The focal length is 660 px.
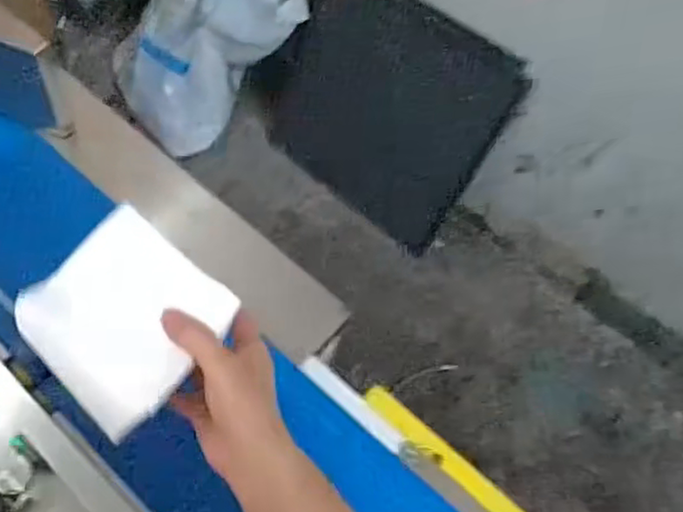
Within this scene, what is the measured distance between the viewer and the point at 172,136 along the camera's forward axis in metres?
1.592

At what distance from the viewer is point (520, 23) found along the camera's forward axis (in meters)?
1.309

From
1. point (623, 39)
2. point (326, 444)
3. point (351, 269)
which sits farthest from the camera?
point (351, 269)

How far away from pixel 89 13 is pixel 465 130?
3.569 feet

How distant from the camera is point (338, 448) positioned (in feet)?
2.326

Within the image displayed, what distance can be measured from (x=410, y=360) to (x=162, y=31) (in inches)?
40.14

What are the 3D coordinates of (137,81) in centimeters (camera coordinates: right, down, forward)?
(-50.7, -43.3, 156.3)

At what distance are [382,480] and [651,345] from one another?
1.172 metres

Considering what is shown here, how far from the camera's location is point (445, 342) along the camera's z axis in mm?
1654

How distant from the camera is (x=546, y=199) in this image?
1446mm

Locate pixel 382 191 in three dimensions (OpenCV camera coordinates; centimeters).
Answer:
(10.0, -16.1, 162.1)

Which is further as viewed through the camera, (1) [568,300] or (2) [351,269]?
(2) [351,269]

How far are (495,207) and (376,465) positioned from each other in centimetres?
94.0

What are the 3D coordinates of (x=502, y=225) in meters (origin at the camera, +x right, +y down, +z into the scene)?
(0.361, -0.073, 1.533)

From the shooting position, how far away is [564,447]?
5.175 feet

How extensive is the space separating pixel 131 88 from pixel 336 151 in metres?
0.537

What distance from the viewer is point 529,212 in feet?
4.881

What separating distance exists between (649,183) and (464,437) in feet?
2.464

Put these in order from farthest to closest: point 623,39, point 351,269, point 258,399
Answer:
point 351,269, point 623,39, point 258,399

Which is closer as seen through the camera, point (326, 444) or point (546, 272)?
point (326, 444)

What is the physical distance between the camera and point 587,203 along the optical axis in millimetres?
1389

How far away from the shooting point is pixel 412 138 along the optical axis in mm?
1539
